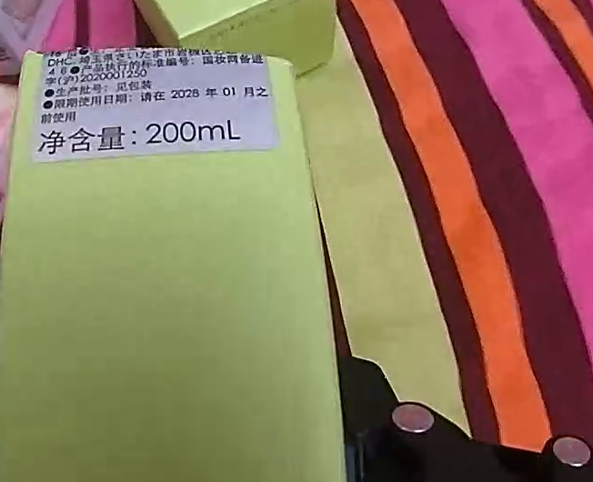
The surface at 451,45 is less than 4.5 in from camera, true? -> Nope.
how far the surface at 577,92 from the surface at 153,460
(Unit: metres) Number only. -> 0.20
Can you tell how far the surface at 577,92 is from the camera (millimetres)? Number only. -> 199
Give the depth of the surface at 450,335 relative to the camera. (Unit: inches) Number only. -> 7
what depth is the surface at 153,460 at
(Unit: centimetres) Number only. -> 7
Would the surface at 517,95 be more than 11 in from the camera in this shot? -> Nope.
